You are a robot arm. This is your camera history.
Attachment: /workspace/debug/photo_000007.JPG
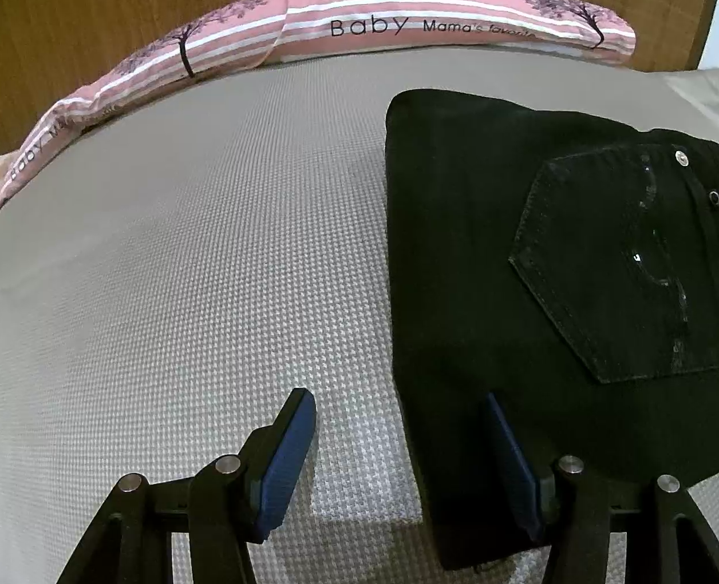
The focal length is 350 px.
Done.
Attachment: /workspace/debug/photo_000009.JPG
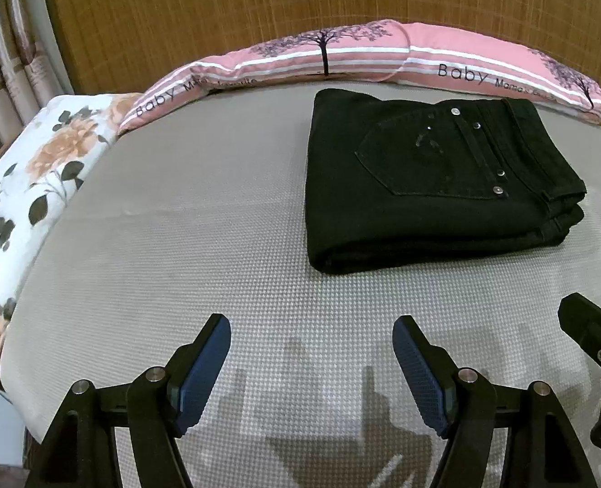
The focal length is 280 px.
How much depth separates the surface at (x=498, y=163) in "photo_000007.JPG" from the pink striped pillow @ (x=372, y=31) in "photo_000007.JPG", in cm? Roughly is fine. Approx. 20 cm.
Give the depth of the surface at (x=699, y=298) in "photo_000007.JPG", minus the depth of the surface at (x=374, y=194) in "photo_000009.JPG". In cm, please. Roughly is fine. -11 cm.
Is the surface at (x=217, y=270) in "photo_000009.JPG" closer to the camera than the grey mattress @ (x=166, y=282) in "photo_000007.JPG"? Nope.
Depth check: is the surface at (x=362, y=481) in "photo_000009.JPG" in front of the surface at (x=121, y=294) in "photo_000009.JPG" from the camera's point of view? Yep.
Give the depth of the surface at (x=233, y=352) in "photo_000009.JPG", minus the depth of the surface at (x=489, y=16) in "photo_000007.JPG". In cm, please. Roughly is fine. -15 cm.
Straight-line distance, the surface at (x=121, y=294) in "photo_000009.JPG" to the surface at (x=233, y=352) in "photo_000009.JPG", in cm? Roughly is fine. Approx. 13 cm.
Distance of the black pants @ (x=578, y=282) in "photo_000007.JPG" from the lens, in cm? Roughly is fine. Approx. 13 cm.
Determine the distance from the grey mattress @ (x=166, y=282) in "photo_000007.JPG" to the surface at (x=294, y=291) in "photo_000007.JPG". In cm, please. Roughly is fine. Approx. 8 cm.
